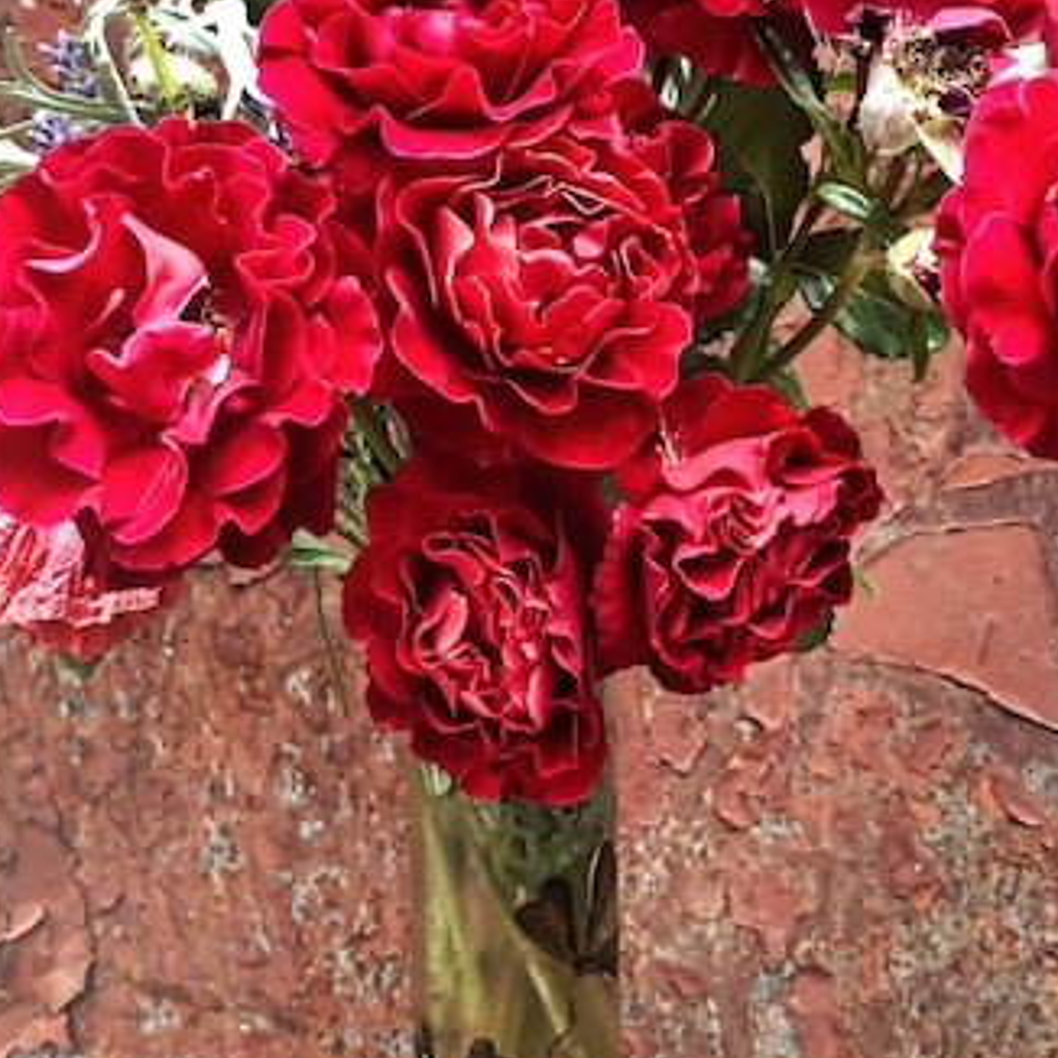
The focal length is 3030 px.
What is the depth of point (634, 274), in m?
0.533
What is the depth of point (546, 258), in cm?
52.7
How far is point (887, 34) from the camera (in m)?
0.559
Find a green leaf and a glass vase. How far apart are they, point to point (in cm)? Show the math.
Green leaf: pixel (761, 157), depth ≈ 60.2 cm
Glass vase: pixel (514, 1004), depth ≈ 62.0 cm
Difference across the image ≈ 18.0 cm
Depth difference = 62.0 - 60.2 = 1.8 cm
Distance = √(difference across the image² + depth difference²) = √(18.0² + 1.8²) = 18.1 cm
